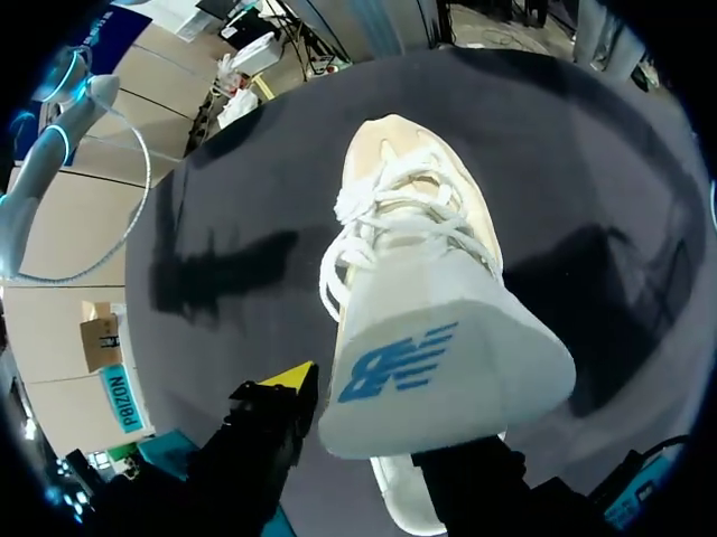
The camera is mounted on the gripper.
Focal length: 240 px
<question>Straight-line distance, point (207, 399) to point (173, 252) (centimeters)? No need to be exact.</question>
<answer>Roughly 27 centimeters</answer>
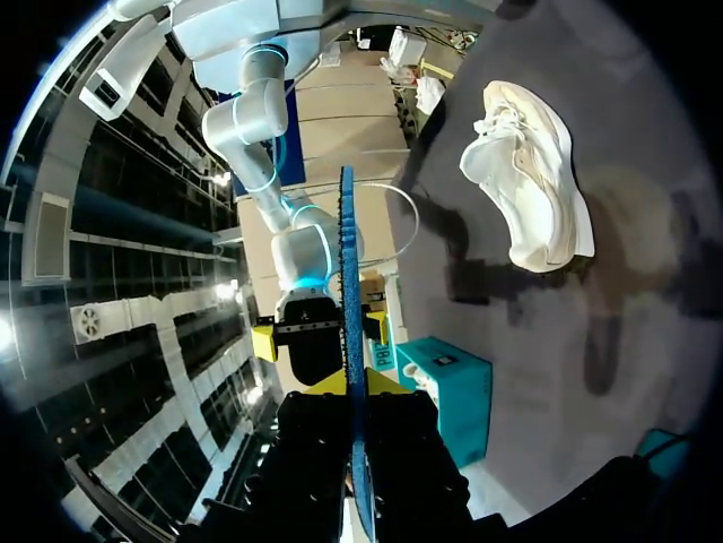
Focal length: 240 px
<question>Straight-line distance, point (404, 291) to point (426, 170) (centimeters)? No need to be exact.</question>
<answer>Roughly 57 centimeters</answer>
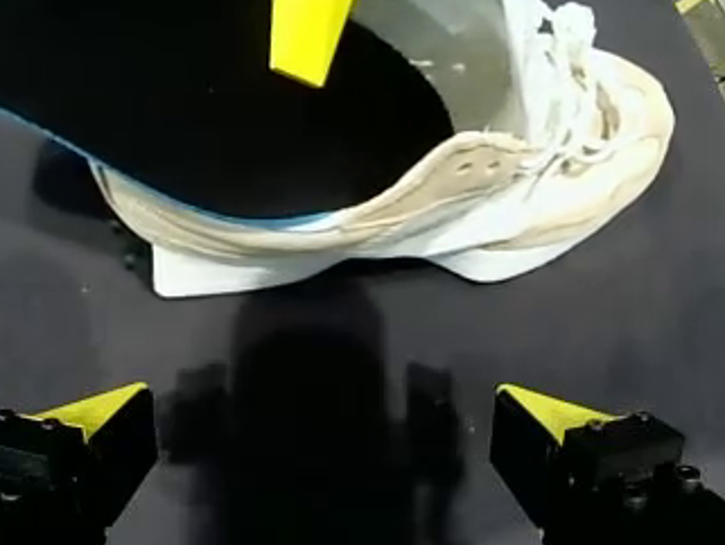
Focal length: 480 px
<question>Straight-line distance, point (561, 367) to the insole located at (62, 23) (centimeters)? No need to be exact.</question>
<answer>Roughly 25 centimeters</answer>
